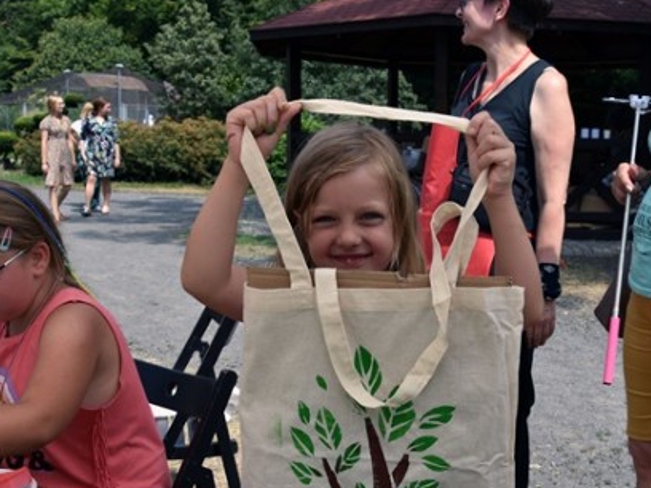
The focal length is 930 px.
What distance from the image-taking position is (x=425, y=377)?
4.52ft

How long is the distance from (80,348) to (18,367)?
238 millimetres

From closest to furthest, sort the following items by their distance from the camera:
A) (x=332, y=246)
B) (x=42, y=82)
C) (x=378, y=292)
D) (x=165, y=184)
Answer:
1. (x=378, y=292)
2. (x=332, y=246)
3. (x=165, y=184)
4. (x=42, y=82)

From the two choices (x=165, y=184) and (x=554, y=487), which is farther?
(x=165, y=184)

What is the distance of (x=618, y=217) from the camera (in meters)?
12.2

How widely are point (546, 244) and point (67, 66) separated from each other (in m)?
50.1

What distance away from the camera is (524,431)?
3.19 meters

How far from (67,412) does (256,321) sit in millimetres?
758

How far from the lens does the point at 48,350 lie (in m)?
2.02

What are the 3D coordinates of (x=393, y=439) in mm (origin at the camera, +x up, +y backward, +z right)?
(-301, -1415, 104)

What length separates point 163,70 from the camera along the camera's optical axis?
3607cm

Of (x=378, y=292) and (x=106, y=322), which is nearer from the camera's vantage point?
(x=378, y=292)

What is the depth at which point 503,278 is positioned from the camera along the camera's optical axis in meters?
1.43

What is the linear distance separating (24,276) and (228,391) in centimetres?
54

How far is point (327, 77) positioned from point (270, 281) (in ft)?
84.1

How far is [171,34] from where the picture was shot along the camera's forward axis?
3616 centimetres

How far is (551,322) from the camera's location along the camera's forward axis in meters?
2.88

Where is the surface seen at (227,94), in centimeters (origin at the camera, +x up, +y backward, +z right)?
(504, -3193, -330)

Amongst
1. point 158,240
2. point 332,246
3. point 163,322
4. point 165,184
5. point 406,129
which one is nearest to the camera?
point 332,246

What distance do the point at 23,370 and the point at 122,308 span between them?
562 cm

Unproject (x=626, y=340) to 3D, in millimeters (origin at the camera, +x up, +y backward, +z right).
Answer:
(-266, -2512, 832)

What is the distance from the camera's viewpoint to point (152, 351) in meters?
6.31

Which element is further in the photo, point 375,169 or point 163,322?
point 163,322
